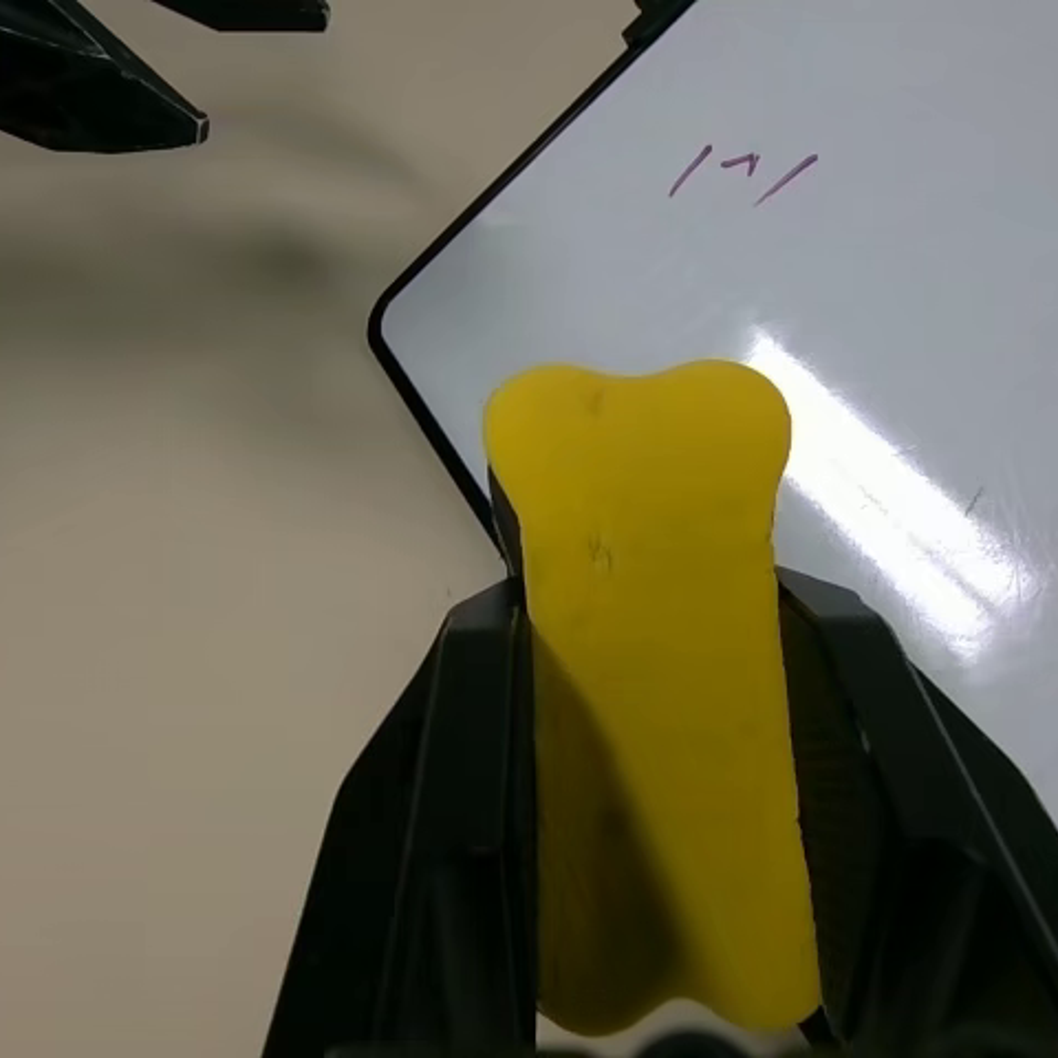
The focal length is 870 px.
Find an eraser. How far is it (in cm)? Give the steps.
Pixel: (657, 730)
Edges: (634, 377), (668, 998)
Size in pixels = √((668 − 634)² + (998 − 377)²) = 622 px
Actual size ≈ 6.1 cm
Distance from the camera = focal length × actual size / size in pixels = 870 × 6.1 / 622 = 8.5 cm
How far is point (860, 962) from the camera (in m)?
0.07
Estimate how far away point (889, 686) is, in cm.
7.2
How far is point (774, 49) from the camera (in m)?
0.21
